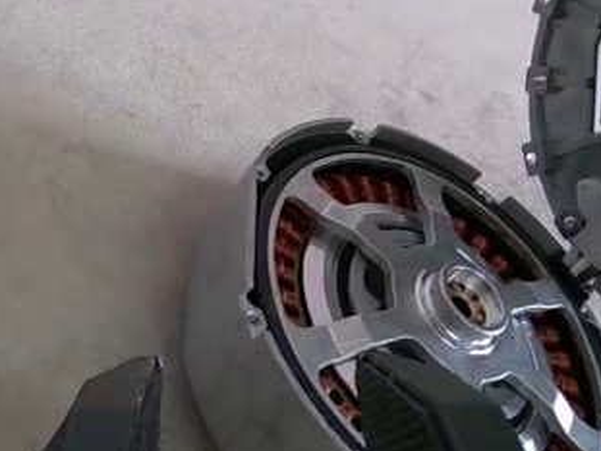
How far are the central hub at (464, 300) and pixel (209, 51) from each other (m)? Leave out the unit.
0.102

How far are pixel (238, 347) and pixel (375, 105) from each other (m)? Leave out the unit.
0.133

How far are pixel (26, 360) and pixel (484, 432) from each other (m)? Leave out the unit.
0.077

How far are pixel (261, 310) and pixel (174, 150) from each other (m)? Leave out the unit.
0.065

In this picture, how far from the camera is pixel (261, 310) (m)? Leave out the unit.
0.125

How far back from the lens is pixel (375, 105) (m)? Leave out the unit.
0.240

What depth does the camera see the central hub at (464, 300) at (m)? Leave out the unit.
0.150

